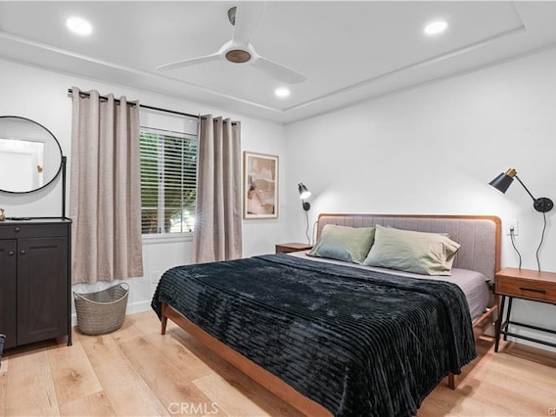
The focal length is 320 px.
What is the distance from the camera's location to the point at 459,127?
3280 millimetres

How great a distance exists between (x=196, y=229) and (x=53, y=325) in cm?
173

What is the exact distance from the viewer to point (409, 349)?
5.54 ft

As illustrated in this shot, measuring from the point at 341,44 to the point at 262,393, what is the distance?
8.97 feet

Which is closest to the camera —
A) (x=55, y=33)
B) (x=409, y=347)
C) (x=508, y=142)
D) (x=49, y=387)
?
(x=409, y=347)

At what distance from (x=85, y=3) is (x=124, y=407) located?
8.60 feet

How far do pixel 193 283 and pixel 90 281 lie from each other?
1.34 metres

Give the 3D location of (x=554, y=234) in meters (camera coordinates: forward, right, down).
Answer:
(2.75, 2.26, 0.21)

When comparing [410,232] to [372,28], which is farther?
[410,232]

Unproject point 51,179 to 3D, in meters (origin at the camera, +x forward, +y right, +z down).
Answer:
(2.99, -2.16, -0.28)

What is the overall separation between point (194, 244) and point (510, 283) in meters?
3.13

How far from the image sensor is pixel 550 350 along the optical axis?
2.76 m

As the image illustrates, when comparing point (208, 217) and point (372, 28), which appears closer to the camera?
point (372, 28)

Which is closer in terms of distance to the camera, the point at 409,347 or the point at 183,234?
the point at 409,347

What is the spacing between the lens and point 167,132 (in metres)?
3.84

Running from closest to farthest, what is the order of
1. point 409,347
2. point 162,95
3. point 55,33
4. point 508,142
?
point 409,347 < point 55,33 < point 508,142 < point 162,95

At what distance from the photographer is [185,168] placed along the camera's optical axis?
13.3ft

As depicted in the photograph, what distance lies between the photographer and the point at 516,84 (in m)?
2.95

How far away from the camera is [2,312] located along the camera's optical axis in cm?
238

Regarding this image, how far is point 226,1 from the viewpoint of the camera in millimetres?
2122

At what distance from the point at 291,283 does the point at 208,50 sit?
2092 millimetres

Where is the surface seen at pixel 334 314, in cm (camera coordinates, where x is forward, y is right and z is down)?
(177, 30, 58)

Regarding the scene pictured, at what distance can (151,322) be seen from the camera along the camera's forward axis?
10.7 ft
